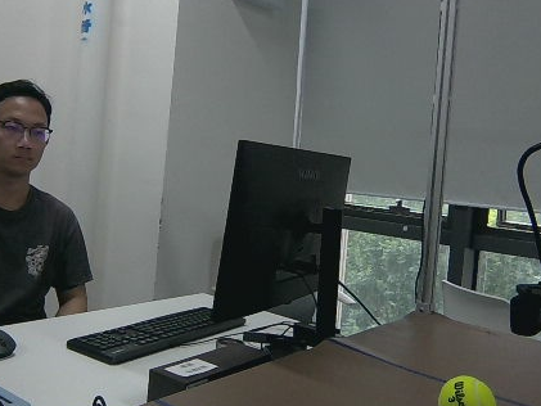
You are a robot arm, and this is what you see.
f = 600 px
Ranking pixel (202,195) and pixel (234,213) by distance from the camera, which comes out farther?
pixel (202,195)
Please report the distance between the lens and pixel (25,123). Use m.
about 1.53 m
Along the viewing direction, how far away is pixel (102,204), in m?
about 2.51 m
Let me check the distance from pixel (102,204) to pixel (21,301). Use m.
about 0.95 m
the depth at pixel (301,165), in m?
about 1.19 m
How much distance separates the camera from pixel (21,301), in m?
about 1.59 m
